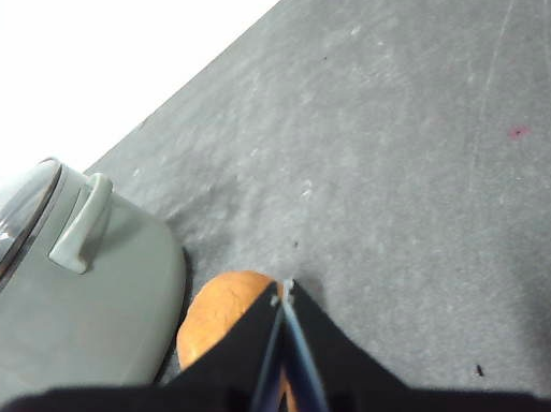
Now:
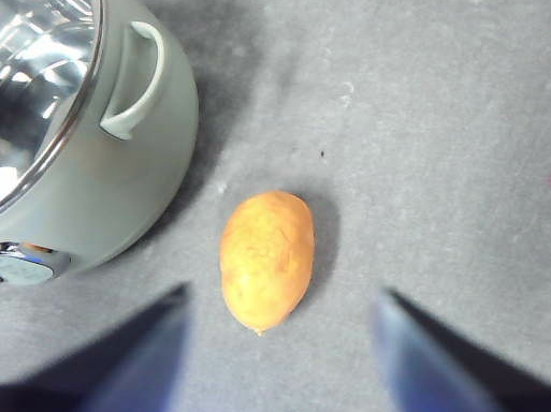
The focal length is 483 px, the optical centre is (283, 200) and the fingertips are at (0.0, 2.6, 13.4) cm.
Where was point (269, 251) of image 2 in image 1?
[217, 313]
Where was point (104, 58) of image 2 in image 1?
[56, 203]
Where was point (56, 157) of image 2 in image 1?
out of view
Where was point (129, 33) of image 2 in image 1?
[83, 190]
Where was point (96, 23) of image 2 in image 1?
[49, 184]
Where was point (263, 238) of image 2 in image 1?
[211, 305]
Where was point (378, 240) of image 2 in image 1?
[364, 285]
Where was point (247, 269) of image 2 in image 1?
[194, 342]
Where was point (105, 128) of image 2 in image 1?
[53, 258]
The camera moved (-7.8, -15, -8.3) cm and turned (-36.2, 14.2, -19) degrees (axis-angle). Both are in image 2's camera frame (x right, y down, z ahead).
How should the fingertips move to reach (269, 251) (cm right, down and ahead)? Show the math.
Same point in image 1: (217, 313)
Lens distortion: small
With the camera's turn undone = (217, 313) rotated by (36.2, -14.2, 19) degrees = (93, -62)
Disparity in y = -62 - 251 = -313 px
Pixels from centre = -62 - 200 = -262 px
Depth = (focal length · move down - pixels from centre · move ahead) / disparity = (483 · (-15) - (-262) · (-8.3)) / (-313) = (-7245 - 2174.6) / (-313) = -9419.6 / (-313) = 30.1 cm
Right of the camera = (x - centre x) · depth / focal length = (269 - 283) · 30.1 / 483 = -0.9 cm
Down from the camera = (y - centre y) · depth / focal length = (251 - 200) · 30.1 / 483 = 3.2 cm
From the fingertips = (right, down, depth) - fingertips = (-0.9, 3.2, 30.1) - (0.0, 2.6, 13.4) = (-0.9, 0.6, 16.7) cm
Between the fingers? no
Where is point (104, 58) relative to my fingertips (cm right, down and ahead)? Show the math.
Same point in image 1: (56, 203)
Lens distortion: small
With the camera's turn undone = (56, 203) rotated by (36.2, -14.2, 19) degrees = (-145, -347)
Disparity in y = -347 - 58 = -405 px
Pixels from centre = -347 - 200 = -547 px
Depth = (focal length · move down - pixels from centre · move ahead) / disparity = (483 · (-15) - (-547) · (-8.3)) / (-405) = (-7245 - 4540.1) / (-405) = -11785.1 / (-405) = 29.1 cm
Right of the camera = (x - centre x) · depth / focal length = (104 - 283) · 29.1 / 483 = -10.8 cm
Down from the camera = (y - centre y) · depth / focal length = (58 - 200) · 29.1 / 483 = -8.6 cm
From the fingertips = (right, down, depth) - fingertips = (-10.8, -8.6, 29.1) - (0.0, 2.6, 13.4) = (-10.8, -11.2, 15.7) cm
Between the fingers? no
